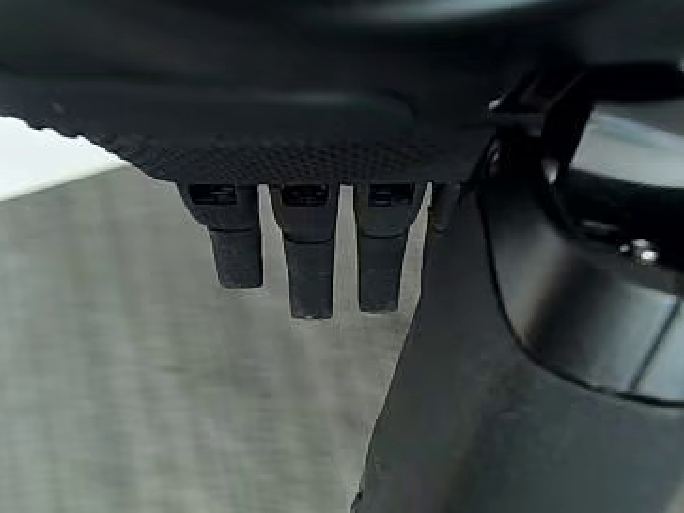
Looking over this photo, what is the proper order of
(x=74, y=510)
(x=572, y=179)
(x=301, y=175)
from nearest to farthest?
(x=572, y=179)
(x=301, y=175)
(x=74, y=510)

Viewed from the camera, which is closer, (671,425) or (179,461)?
(671,425)

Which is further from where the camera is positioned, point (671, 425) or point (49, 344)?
point (49, 344)

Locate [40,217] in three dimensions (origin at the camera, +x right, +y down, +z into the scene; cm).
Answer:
(-28.6, -3.6, 55.1)

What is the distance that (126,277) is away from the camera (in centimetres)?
53.6

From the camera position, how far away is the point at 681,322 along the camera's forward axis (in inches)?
2.10

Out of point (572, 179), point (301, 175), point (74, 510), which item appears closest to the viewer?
point (572, 179)

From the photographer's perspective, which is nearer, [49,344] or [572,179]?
[572,179]

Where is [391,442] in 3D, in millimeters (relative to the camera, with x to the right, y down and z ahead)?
(8, 29, 86)

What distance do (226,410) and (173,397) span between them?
4.9 centimetres

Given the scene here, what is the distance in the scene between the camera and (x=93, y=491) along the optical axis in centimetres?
48.6

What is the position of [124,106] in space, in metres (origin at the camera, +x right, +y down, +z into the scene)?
(-0.023, -0.016, 0.063)

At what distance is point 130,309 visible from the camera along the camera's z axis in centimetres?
52.9

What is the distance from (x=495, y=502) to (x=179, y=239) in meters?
0.507

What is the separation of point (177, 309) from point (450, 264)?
490 mm

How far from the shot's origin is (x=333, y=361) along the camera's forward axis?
51.0 centimetres

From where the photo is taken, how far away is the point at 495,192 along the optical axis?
64 mm

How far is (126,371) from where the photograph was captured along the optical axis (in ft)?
1.682

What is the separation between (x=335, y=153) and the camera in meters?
0.078

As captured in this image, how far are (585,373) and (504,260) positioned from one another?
0.014m

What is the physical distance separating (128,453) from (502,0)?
1.725 feet

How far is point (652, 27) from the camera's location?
52 mm

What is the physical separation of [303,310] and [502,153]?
4.70 inches
